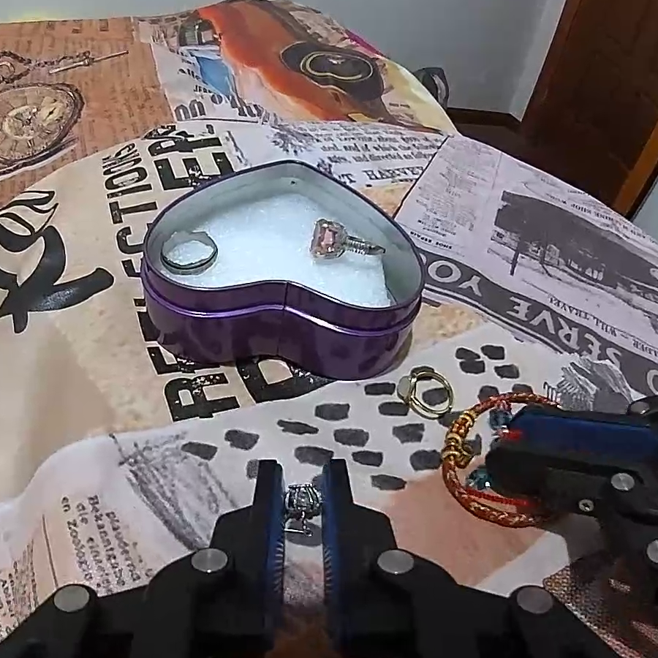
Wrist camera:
**Not the length, the width: how wide is the purple heart-shaped jewelry box @ (297,324), in centimetres?**
9.9

**Report the depth value at the purple heart-shaped jewelry box @ (297,324). (in centimetres)**
14.7

**Could you tell me how far apart the small shiny silver charm @ (330,238) and the purple heart-shaped jewelry box @ (297,324) really are, in centimetres?**
4.2

**From where this photo was taken, how far away is the small shiny silver charm @ (330,238), in centimetres?**
16.8

